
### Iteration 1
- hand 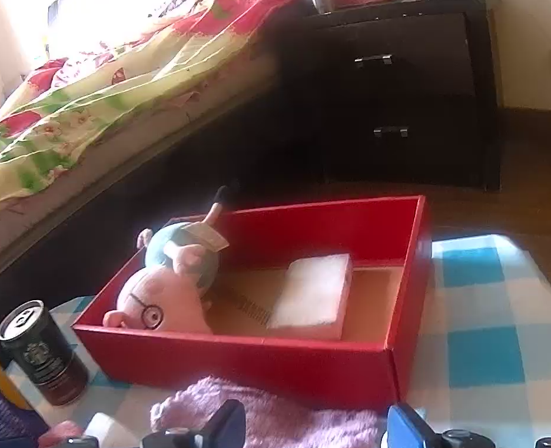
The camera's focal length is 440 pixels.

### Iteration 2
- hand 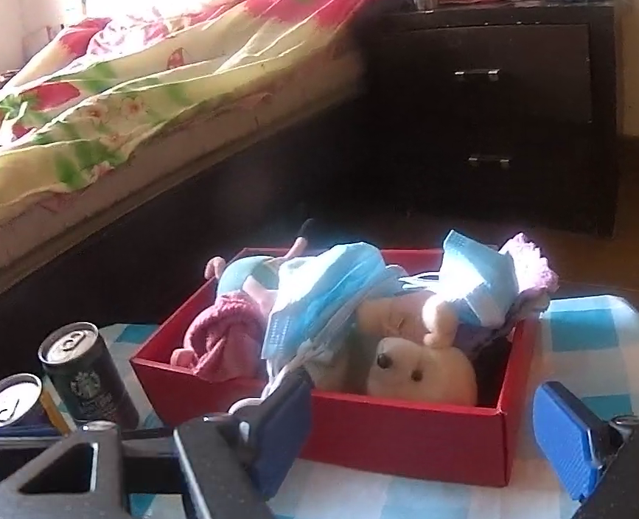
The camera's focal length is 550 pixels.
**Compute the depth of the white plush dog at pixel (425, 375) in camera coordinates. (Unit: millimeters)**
322 mm

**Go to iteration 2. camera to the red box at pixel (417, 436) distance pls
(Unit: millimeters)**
307 mm

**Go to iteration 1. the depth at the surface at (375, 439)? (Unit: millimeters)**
219 mm

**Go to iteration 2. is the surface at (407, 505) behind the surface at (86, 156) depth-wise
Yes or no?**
no

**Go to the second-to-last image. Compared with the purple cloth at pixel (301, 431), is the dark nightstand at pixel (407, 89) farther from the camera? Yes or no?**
yes

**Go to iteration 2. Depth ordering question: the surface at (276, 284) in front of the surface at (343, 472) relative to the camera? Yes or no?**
no

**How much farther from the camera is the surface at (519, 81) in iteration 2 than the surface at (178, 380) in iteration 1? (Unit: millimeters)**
633 mm

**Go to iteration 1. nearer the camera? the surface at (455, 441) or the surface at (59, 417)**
the surface at (455, 441)

